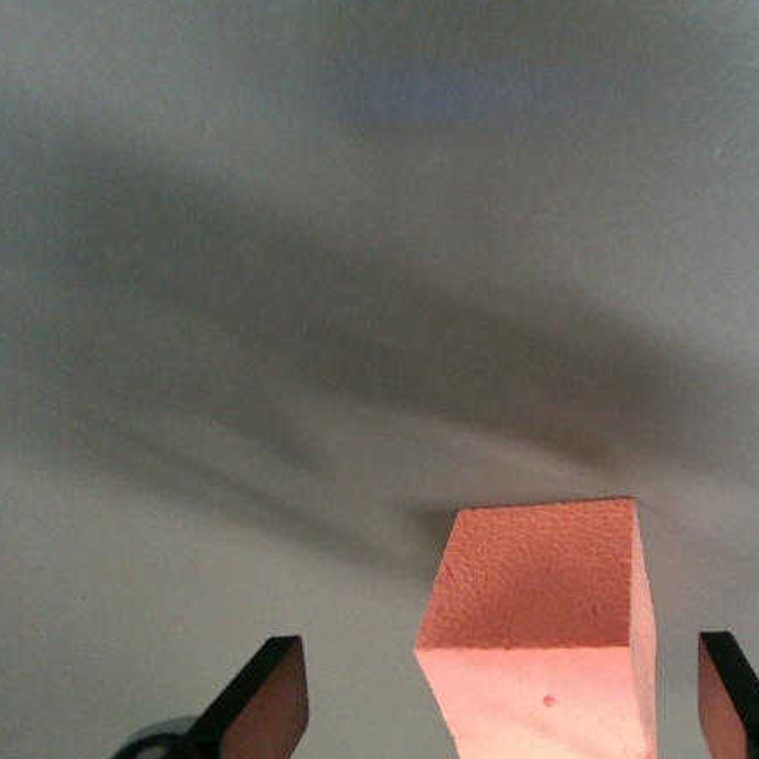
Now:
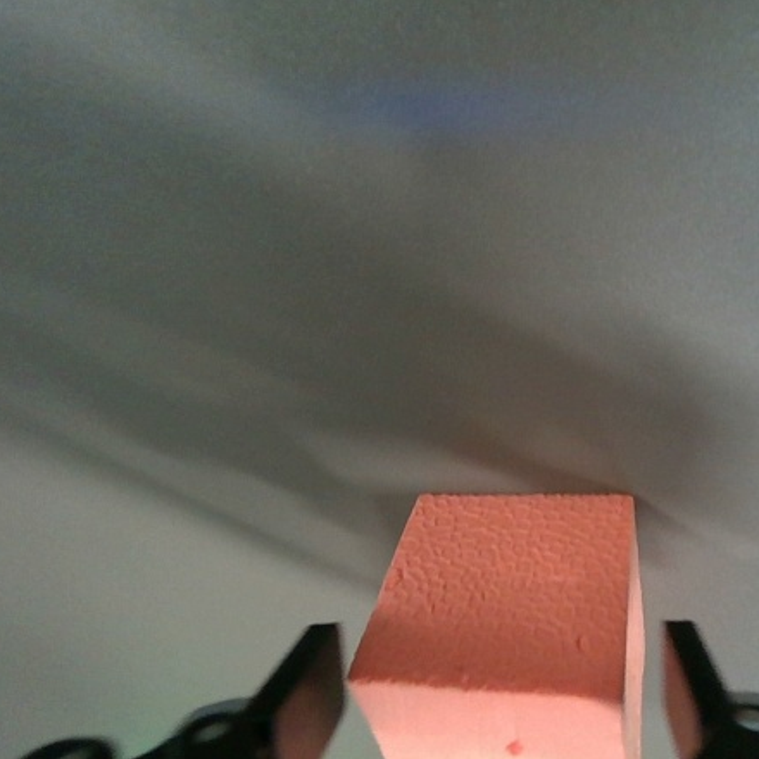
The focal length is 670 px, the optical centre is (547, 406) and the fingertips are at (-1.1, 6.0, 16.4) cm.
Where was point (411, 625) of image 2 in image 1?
[460, 606]
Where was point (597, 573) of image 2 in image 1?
[607, 558]
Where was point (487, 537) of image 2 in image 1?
[517, 538]
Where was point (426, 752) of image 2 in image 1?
[478, 709]
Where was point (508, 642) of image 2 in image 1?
[539, 613]
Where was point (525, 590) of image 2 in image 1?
[550, 575]
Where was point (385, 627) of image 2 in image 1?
[440, 609]
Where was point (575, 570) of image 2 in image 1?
[589, 557]
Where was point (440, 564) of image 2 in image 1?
[481, 561]
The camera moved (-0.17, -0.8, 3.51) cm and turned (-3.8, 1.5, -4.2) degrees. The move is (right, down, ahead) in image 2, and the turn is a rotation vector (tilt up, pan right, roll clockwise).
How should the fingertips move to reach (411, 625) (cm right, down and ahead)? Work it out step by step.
Same point in image 1: (460, 606)
Lens distortion: small
With the camera's turn undone = (460, 606) rotated by (3.8, -1.5, 4.2) degrees = (431, 552)
Parallax in y = 552 - 625 = -73 px
Pixels from centre = 552 - 406 = 146 px
Depth = (focal length × move down - pixels from centre × move ahead) / parallax = (670 × (-0.8) - 146 × 3.51) / (-73) = (-536 - 512.46) / (-73) = -1048.46 / (-73) = 14.4 cm
Right of the camera = (x - centre x) × depth / focal length = (411 - 547) × 14.4 / 670 = -2.9 cm
Down from the camera = (y - centre y) × depth / focal length = (625 - 406) × 14.4 / 670 = 4.7 cm
From the fingertips = (right, down, depth) - fingertips = (-2.9, 4.7, 14.4) - (-1.1, 6.0, 16.4) = (-1.8, -1.3, -2.0) cm
Between the fingers? maybe
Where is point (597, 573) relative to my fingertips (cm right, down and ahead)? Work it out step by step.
Same point in image 1: (607, 558)
Lens distortion: small
With the camera's turn undone = (607, 558) rotated by (3.8, -1.5, 4.2) degrees = (579, 515)
Parallax in y = 515 - 573 = -58 px
Pixels from centre = 515 - 406 = 109 px
Depth = (focal length × move down - pixels from centre × move ahead) / parallax = (670 × (-0.8) - 109 × 3.51) / (-58) = (-536 - 382.59) / (-58) = -918.59 / (-58) = 15.8 cm
Right of the camera = (x - centre x) × depth / focal length = (597 - 547) × 15.8 / 670 = 1.2 cm
Down from the camera = (y - centre y) × depth / focal length = (573 - 406) × 15.8 / 670 = 3.9 cm
From the fingertips = (right, down, depth) - fingertips = (1.2, 3.9, 15.8) - (-1.1, 6.0, 16.4) = (2.3, -2.1, -0.6) cm
Between the fingers? no
